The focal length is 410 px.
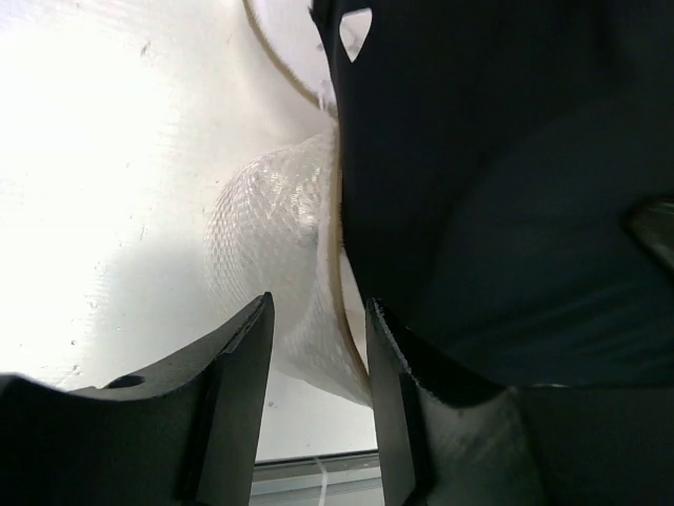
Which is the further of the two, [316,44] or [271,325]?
[316,44]

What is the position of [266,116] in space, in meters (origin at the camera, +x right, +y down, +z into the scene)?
(-0.047, -0.095, 0.281)

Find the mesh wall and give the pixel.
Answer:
[269, 227]

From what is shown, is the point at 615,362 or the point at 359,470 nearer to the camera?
the point at 615,362

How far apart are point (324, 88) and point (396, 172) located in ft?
0.523

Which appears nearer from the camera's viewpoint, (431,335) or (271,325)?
(271,325)

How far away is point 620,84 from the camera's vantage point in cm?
13.2

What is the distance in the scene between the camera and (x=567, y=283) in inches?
5.95

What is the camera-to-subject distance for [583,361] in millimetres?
159

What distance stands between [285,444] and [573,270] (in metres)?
0.257

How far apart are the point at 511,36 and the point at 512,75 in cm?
1.3

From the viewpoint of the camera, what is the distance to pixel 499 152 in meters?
0.149

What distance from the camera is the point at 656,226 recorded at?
0.138 meters

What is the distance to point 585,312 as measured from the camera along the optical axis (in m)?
0.153

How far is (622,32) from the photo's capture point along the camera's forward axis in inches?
4.99

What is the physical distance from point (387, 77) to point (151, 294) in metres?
0.199

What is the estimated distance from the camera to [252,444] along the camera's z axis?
116 mm

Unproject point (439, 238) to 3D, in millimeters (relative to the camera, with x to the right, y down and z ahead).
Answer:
(41, -7, 163)
